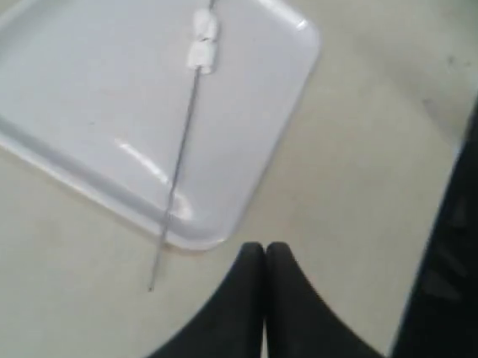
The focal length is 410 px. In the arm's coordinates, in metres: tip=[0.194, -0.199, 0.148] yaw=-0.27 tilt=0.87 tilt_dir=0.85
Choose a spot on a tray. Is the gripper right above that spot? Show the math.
Tray: pixel (272, 72)
Going straight down, the gripper lands at: (140, 307)
Error right in the image ≈ 0.103 m
Error up in the image ≈ 0.215 m
Image right, in the arm's axes = (cos(yaw), sin(yaw)) = (cos(-0.27), sin(-0.27)) = (0.964, -0.267)
Image up, in the arm's axes = (-sin(yaw), cos(yaw)) = (0.267, 0.964)
Move = error right × image right + error up × image up = 0.103 × (0.964, -0.267) + 0.215 × (0.267, 0.964) = (0.157, 0.180) m
Goal = tip + move = (0.194, -0.199) + (0.157, 0.180) = (0.351, -0.019) m
Length of the move = √(0.157² + 0.180²) = 0.239 m
Lined up (within 0.02 m)? 0.239 ≥ 0.02, so no
